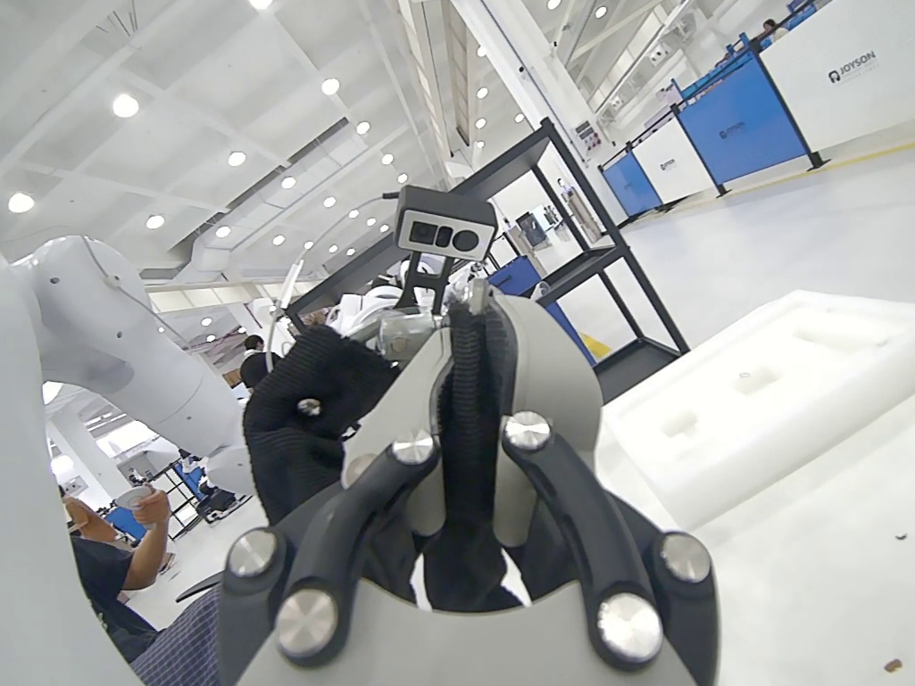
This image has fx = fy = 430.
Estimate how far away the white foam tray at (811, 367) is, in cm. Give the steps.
Actual span: about 30.2 cm
Edge pixels: (641, 475), (909, 304)
Span in pixels = sqrt((909 - 641)^2 + (475 - 304)^2) = 318 px
Depth = focal length * actual span / span in pixels = 430 * 30.2 / 318 = 40.8 cm
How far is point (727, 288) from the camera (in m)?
2.270
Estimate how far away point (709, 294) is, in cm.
233.5
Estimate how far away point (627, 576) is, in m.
0.064
